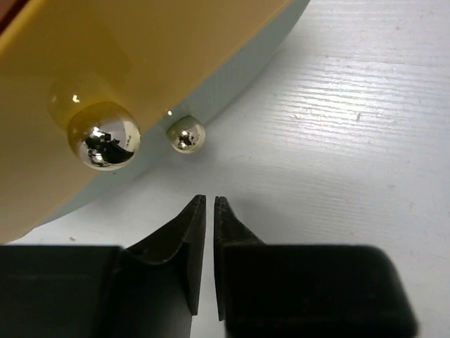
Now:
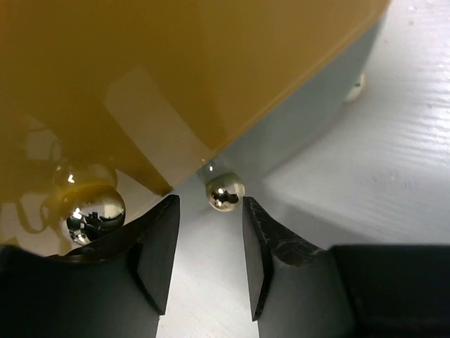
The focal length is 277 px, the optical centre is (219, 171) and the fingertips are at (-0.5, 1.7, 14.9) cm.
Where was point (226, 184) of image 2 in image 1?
[189, 126]
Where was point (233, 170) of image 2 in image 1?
[190, 113]
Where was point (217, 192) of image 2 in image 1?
[181, 134]
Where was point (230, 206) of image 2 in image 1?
[191, 148]
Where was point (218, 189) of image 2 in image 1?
[182, 131]
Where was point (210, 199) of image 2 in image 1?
[174, 141]
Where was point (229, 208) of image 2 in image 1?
[190, 150]
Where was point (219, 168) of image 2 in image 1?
[177, 112]
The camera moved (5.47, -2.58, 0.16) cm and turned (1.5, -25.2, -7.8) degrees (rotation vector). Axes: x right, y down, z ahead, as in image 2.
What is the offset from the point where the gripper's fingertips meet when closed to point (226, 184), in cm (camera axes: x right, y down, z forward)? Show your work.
In image 1: (189, 126)
Lens distortion: small
Without the rotation = (189, 126) rotated by (-1.5, 25.2, 7.8) degrees = (320, 136)
Disparity in x = 320 - 226 = 94 px
Pixels from centre = 320 - 219 = 101 px
Depth = (focal length * move right - pixels from centre * move ahead) / disparity = (277 * 5.47 - 101 * 0.16) / 94 = (1515.19 - 16.16) / 94 = 1499.03 / 94 = 15.9 cm
Right of the camera = (x - centre x) * depth / focal length = (226 - 219) * 15.9 / 277 = 0.4 cm
Down from the camera = (y - centre y) * depth / focal length = (184 - 171) * 15.9 / 277 = 0.7 cm
Offset = (right, down, depth) - fingertips = (0.4, 0.7, 15.9) - (-0.5, 1.7, 14.9) = (0.9, -1.0, 1.0) cm
Between the fingers? maybe
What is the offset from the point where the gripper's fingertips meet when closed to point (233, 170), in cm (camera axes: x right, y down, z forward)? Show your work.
In image 1: (190, 113)
Lens distortion: small
Without the rotation = (190, 113) rotated by (-1.5, 25.2, 7.8) degrees = (323, 123)
Disparity in x = 323 - 233 = 90 px
Pixels from centre = 323 - 219 = 104 px
Depth = (focal length * move right - pixels from centre * move ahead) / disparity = (277 * 5.47 - 104 * 0.16) / 90 = (1515.19 - 16.64) / 90 = 1498.55 / 90 = 16.7 cm
Right of the camera = (x - centre x) * depth / focal length = (233 - 219) * 16.7 / 277 = 0.8 cm
Down from the camera = (y - centre y) * depth / focal length = (170 - 171) * 16.7 / 277 = -0.1 cm
Offset = (right, down, depth) - fingertips = (0.8, -0.1, 16.7) - (-0.5, 1.7, 14.9) = (1.3, -1.8, 1.8) cm
Between the fingers? no
